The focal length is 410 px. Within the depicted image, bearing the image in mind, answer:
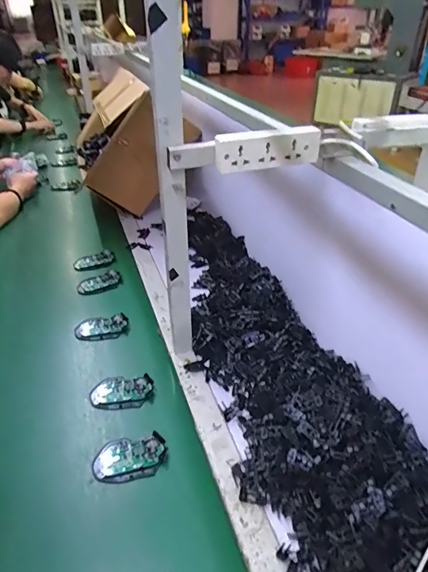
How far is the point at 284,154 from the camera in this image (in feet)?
2.09

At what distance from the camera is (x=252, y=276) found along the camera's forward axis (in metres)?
0.96

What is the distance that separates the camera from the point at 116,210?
4.723 feet

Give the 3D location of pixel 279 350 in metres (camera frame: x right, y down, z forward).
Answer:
(0.130, 0.128, 0.809)

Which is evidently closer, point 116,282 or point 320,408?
point 320,408

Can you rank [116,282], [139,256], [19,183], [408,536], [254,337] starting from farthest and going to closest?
[19,183] > [139,256] > [116,282] > [254,337] > [408,536]

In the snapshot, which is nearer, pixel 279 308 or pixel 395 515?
pixel 395 515

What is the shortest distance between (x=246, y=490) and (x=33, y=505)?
38.5 cm

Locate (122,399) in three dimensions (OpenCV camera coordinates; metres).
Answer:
(-0.167, 0.208, 0.751)

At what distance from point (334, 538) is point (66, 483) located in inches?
18.85

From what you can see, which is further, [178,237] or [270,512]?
[178,237]

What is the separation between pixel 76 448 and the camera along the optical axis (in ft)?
2.36

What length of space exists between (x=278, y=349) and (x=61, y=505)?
48.5 cm

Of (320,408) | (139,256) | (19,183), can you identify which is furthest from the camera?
(19,183)

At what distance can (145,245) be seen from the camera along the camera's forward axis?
1.20m

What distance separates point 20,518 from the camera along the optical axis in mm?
697

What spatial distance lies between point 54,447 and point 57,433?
26mm

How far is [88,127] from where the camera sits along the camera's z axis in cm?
155.9

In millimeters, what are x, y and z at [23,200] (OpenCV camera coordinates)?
(-656, -295, 1408)

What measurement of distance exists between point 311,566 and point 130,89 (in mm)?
1394

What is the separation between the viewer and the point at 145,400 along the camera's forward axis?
2.449 ft

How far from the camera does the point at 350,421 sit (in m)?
0.62
